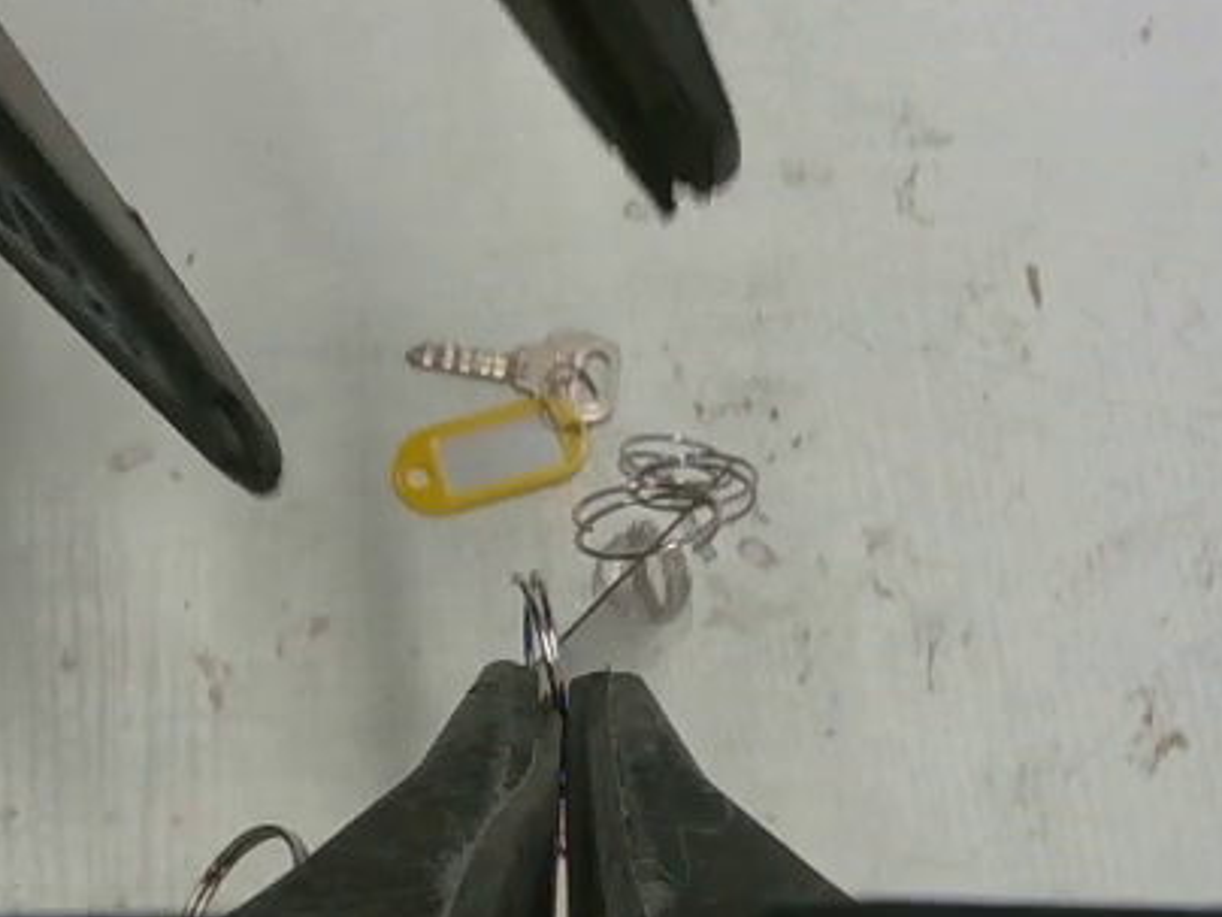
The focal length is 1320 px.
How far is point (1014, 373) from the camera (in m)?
0.35
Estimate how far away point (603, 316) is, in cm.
34.2
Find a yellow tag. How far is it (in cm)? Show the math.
Pixel: (449, 476)
Endpoints: (394, 484), (586, 429)
Apparent size = sqrt((586 - 394)^2 + (484 - 429)^2) = 200 px
Actual size ≈ 4.9 cm
Depth = focal length * actual size / apparent size = 1320 * 4.9 / 200 = 32.3 cm
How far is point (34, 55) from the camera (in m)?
0.35
